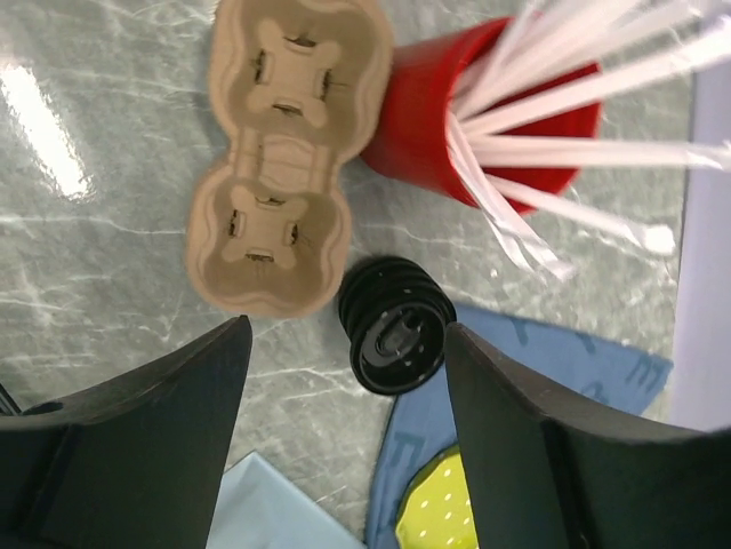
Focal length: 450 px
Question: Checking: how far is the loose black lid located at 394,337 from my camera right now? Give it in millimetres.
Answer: 374mm

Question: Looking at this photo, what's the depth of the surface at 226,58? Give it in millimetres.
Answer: 255mm

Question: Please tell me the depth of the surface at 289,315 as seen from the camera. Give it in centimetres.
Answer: 31.9cm

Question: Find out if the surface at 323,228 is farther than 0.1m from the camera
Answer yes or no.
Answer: yes

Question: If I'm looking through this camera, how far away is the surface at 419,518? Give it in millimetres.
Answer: 536mm

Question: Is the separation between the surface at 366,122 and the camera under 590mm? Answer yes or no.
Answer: yes

